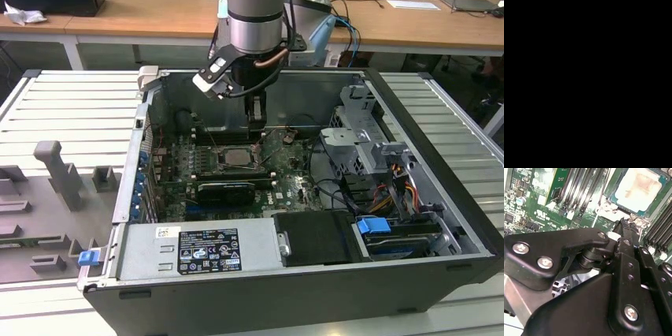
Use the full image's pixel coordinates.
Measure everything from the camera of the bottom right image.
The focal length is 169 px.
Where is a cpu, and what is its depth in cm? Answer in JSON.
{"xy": [642, 187], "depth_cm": 18.8}
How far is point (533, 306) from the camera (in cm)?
6.1
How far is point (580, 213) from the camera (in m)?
0.20
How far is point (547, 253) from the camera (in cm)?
7.4
